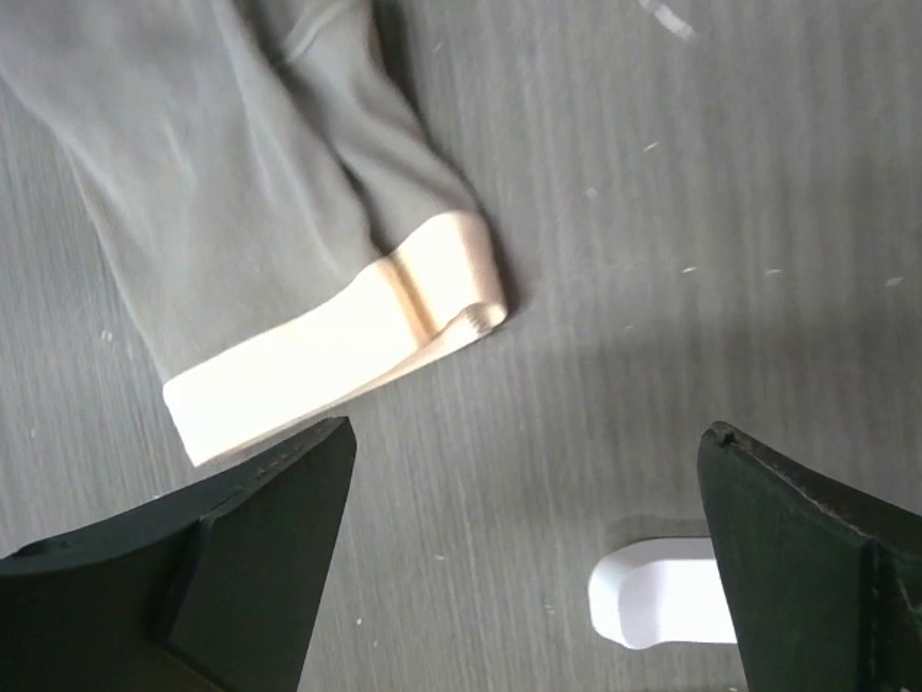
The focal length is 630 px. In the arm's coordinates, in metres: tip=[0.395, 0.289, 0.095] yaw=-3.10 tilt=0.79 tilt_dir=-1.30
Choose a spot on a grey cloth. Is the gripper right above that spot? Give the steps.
Grey cloth: at (220, 105)
Where the gripper would land: (573, 383)
Gap right in the image ≈ -0.145 m
Gap up in the image ≈ 0.109 m
Image right, in the arm's axes = (cos(yaw), sin(yaw)) = (cos(-3.10), sin(-3.10)) = (-0.999, -0.042)
Image up, in the arm's axes = (-sin(yaw), cos(yaw)) = (0.042, -0.999)
Move = gap right × image right + gap up × image up = -0.145 × (-0.999, -0.042) + 0.109 × (0.042, -0.999) = (0.149, -0.103) m
Goal = tip + move = (0.395, 0.289) + (0.149, -0.103) = (0.544, 0.186) m
Length of the move = √(0.149² + (-0.103)²) = 0.181 m
Lined up (within 0.02 m)? 0.181 ≥ 0.02, so no
